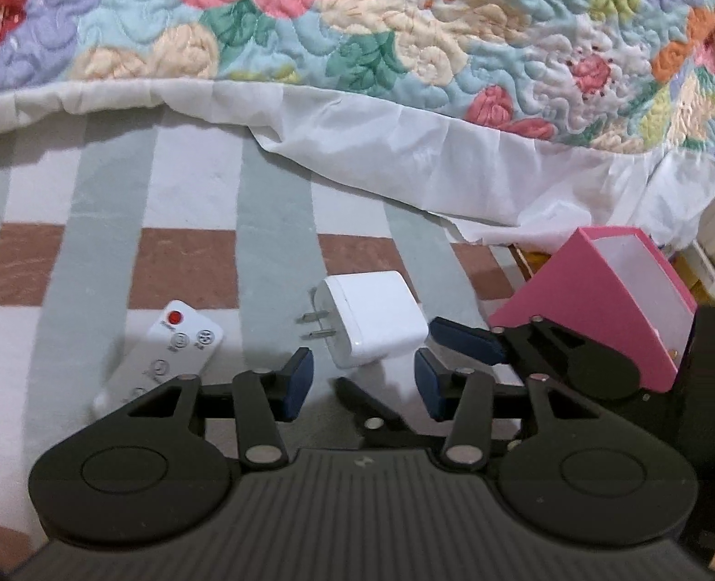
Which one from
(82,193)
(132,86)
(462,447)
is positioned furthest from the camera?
(82,193)

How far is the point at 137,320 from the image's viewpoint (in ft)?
0.548

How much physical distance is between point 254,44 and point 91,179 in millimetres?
153

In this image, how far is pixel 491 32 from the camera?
20.2 centimetres

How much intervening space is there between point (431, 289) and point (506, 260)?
0.125 metres

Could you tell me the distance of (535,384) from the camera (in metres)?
0.088

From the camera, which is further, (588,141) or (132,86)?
(588,141)

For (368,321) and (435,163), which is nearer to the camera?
(368,321)

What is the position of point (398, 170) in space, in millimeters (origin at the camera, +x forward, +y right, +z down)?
(277, 34, -101)

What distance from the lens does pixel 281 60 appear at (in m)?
0.201

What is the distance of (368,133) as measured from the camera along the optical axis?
0.824 ft

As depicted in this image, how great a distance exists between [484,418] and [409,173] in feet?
0.808

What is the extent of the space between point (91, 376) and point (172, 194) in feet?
0.466

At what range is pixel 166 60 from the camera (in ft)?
0.524

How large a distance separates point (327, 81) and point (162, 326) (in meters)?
0.202

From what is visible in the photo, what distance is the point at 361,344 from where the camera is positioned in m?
0.182

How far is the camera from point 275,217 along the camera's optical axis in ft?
0.825

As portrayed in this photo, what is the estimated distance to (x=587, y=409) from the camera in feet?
0.231

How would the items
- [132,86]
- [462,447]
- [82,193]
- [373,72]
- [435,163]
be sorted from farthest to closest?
[435,163] → [373,72] → [82,193] → [132,86] → [462,447]

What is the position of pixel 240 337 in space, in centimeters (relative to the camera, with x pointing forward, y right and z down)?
(18.7, -6.7, 2.7)

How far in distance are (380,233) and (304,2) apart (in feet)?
0.651

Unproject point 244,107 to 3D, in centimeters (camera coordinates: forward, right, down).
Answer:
(21.4, -8.2, -13.1)

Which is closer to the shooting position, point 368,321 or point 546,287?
point 368,321
